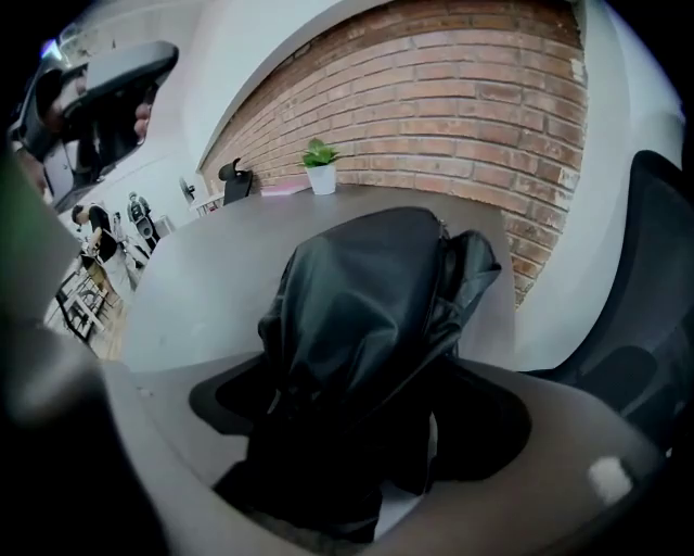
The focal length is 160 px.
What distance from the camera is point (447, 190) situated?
425mm

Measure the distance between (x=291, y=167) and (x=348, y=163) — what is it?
42.7cm

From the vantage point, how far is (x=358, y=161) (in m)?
0.554

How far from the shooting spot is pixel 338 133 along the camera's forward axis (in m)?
0.522

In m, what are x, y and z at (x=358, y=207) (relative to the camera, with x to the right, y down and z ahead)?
(0.020, -0.167, 0.379)

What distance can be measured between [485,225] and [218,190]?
297.1 centimetres

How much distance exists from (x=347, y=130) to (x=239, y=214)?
51.1 cm

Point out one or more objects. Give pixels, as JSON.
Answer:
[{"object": "umbrella", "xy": [369, 304]}]

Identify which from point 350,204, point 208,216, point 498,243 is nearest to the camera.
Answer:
point 498,243

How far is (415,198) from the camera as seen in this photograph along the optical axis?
0.412 m

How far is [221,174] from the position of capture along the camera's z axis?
1063mm

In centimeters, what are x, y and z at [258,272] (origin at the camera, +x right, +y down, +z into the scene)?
(-12.9, -0.7, 21.4)

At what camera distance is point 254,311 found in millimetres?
157

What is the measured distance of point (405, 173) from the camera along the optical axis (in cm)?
47.8

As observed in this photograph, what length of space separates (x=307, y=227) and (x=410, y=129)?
0.443 meters

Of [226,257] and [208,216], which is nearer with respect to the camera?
[226,257]

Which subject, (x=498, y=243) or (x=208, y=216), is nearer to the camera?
(x=498, y=243)

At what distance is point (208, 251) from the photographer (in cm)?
30.2
